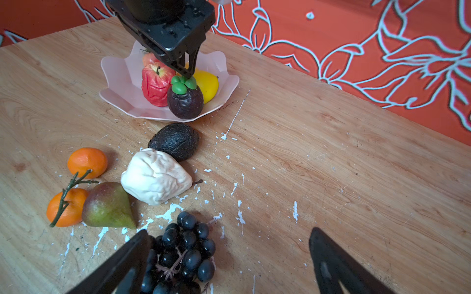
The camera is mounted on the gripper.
Prompt: Taking the top-left corner as the origin, which would have the minimum y pixel coordinate, the avocado or the pear? Format: JSON
Response: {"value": "the avocado"}

Prompt: If a gradient fades the image to black at its bottom edge, which of the avocado or the pear would be dimmed more? Format: JSON
Response: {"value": "the pear"}

Prompt: Does moving the pear to the image centre require decreasing its x-coordinate? Format: JSON
Response: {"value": "no"}

Prompt: Suppose a hand presses on the camera-view left side of the avocado and shoves it sideways; will the avocado go toward the gripper or away from the gripper? Format: JSON
Response: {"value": "toward the gripper"}

Prompt: If an object sitting exactly at the photo's centre swapped places with the pear, which way would that object move, right or left? Format: JSON
Response: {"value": "left"}

Prompt: Looking through the wrist camera, on which side of the gripper would you find the avocado: left or right? Format: JSON
Response: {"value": "left"}

